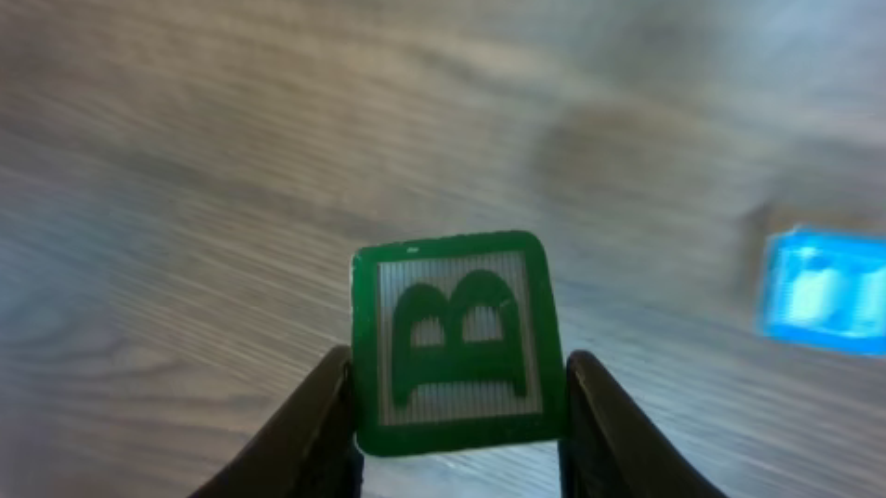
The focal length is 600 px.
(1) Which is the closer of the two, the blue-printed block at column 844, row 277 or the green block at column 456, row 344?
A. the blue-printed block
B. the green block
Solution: B.
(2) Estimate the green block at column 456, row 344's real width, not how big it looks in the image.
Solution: 2.9 cm
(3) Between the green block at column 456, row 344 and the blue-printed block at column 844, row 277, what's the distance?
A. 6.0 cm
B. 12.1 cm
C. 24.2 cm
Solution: B.
